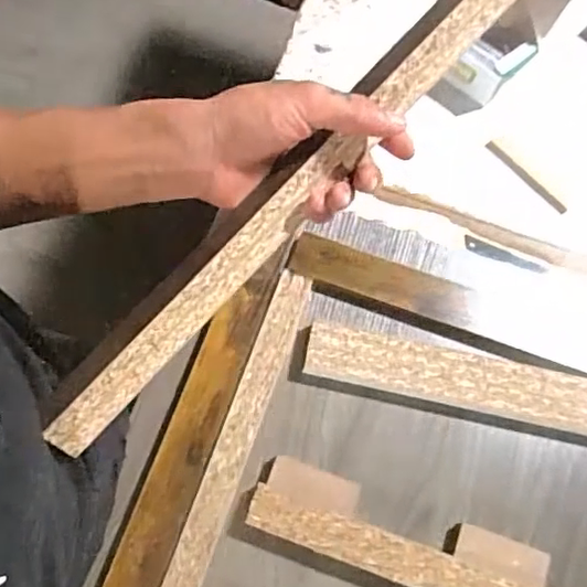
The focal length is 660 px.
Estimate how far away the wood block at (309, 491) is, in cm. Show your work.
Edge pixels: (263, 469), (358, 507)
Actual size ≈ 9.4 cm
Apparent size = √((358 − 263)² + (507 − 469)²) = 102 px
Depth = focal length × actual size / apparent size = 660 × 9.4 / 102 = 60.8 cm
